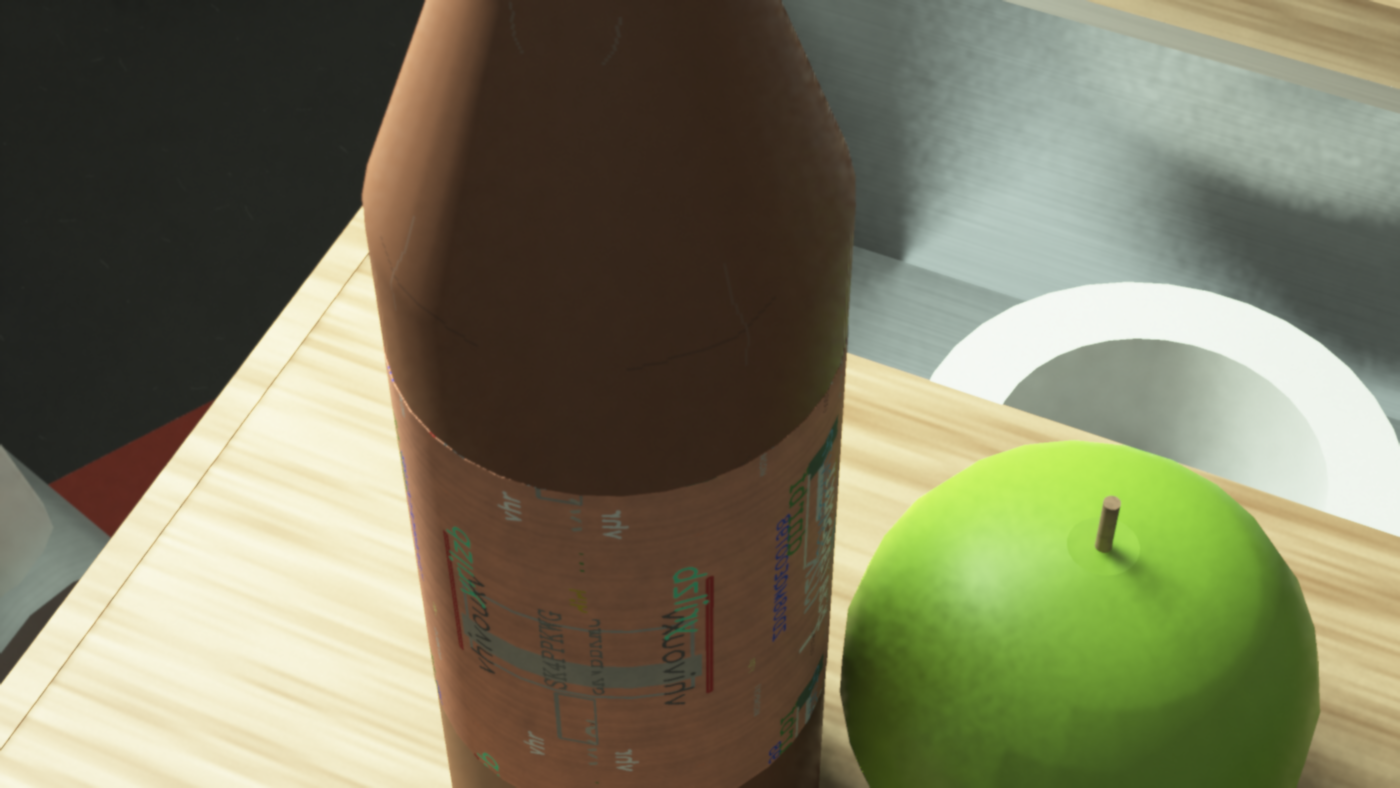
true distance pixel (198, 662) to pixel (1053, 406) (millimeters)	244
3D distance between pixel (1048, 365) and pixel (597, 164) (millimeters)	321
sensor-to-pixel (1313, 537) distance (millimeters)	435
